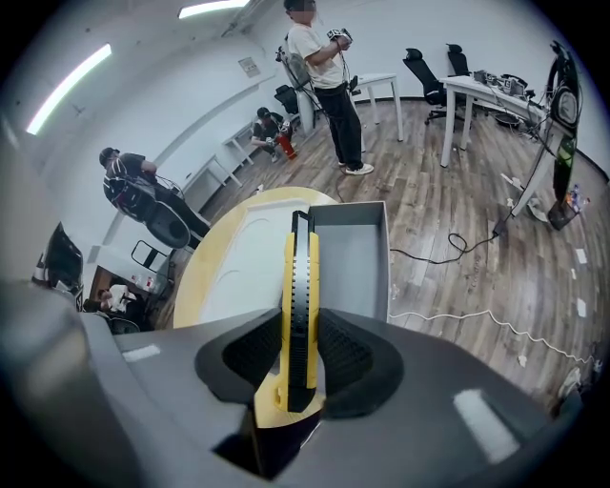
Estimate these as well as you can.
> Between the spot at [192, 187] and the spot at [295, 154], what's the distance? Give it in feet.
I get 7.1 ft.
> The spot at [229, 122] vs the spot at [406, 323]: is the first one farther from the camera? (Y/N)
Y
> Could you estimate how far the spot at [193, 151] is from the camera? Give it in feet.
It's about 7.1 ft away.
